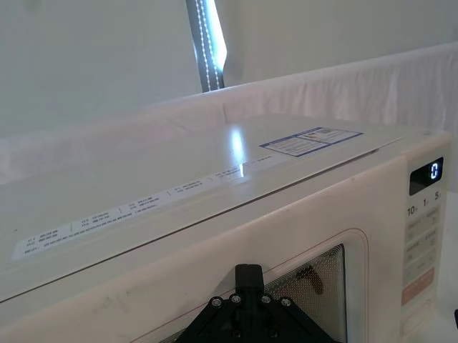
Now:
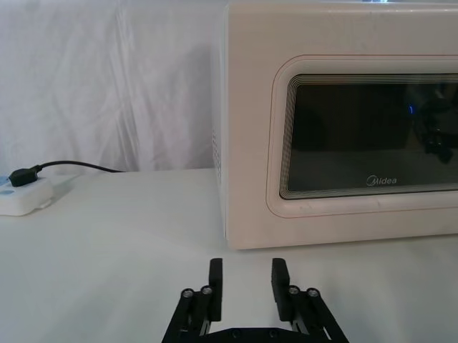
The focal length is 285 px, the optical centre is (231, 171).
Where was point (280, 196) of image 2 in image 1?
out of view
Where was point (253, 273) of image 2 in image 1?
out of view
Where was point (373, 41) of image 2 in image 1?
[134, 328]
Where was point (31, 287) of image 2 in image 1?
out of view
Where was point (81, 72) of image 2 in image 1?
out of view
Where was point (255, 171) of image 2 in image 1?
out of view
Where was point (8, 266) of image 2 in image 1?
out of view
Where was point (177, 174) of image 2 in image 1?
out of view
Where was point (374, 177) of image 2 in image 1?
out of view
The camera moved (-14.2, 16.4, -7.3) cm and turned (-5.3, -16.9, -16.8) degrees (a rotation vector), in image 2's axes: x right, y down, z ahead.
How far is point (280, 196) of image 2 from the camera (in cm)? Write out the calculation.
Match in image 1: out of view, so can't triangulate
Depth by eye ≈ 29.4 cm
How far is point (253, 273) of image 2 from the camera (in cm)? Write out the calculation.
Match in image 1: out of view, so can't triangulate
Depth by eye ≈ 29.8 cm
